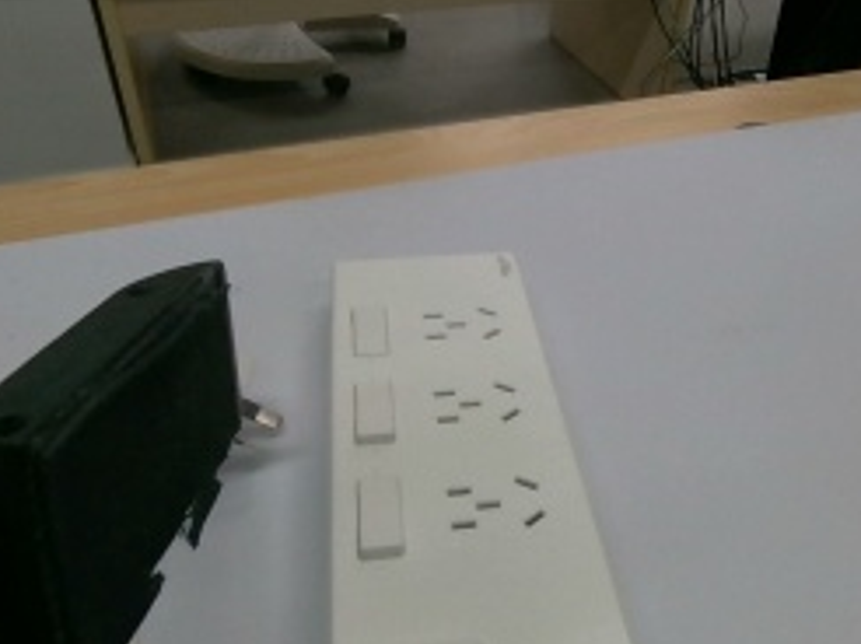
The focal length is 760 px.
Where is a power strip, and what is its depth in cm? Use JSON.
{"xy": [453, 456], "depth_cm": 26.7}
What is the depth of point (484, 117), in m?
1.871
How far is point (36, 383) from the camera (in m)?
0.066
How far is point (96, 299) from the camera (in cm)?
35.5
